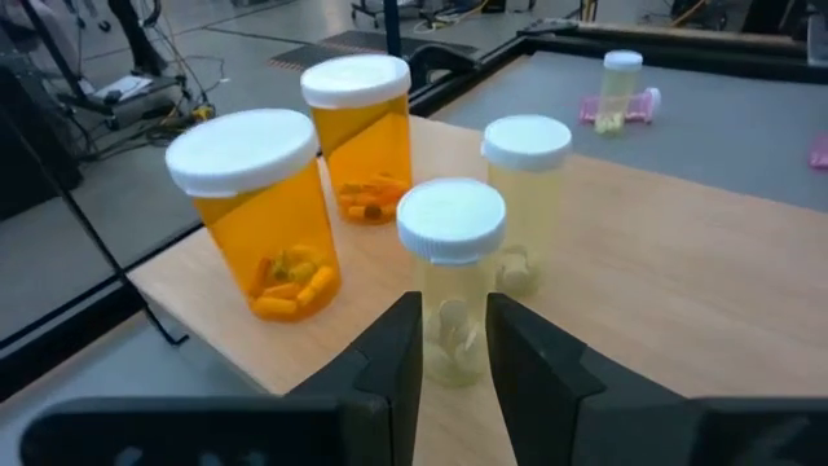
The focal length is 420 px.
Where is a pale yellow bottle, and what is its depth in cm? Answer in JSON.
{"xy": [527, 140], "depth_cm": 12.9}
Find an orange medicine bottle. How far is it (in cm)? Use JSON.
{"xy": [242, 166], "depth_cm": 11.8}
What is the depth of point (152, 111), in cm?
284.1
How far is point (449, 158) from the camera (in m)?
0.247
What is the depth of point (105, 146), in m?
2.497
